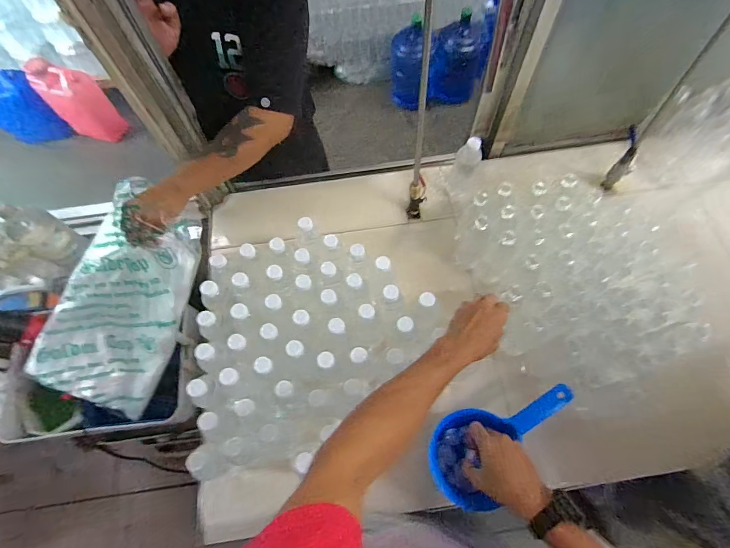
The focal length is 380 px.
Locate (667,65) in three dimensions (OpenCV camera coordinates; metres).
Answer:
(0.656, -0.451, 0.820)

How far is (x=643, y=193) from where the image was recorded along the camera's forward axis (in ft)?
3.293

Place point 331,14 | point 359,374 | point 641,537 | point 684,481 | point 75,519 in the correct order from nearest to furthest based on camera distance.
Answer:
point 359,374
point 684,481
point 641,537
point 75,519
point 331,14

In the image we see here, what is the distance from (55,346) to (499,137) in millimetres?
1153

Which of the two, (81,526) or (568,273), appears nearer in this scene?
(568,273)

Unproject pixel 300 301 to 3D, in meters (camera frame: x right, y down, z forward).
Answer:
(-0.123, 0.052, 0.727)

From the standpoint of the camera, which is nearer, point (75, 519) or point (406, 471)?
point (406, 471)

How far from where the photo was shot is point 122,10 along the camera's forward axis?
0.602m

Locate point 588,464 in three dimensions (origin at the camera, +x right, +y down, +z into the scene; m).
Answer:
(0.509, 0.434, 0.863)

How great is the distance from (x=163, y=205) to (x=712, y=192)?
1218mm

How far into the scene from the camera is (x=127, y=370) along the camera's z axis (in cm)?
86.1

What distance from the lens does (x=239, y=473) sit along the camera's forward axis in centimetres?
68.8

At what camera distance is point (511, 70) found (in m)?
0.831

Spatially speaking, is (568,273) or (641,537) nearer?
(568,273)

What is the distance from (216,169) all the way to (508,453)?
2.331 ft

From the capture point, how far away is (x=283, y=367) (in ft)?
2.284

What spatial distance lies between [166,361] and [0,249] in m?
0.492

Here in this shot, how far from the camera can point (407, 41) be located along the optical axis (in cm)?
217.4

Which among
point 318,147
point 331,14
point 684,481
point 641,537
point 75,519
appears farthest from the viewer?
point 331,14

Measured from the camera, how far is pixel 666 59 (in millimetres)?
812

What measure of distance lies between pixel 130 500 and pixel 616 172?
2.002 meters

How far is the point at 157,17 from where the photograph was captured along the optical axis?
0.678 meters

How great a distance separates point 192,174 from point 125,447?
3.576 feet
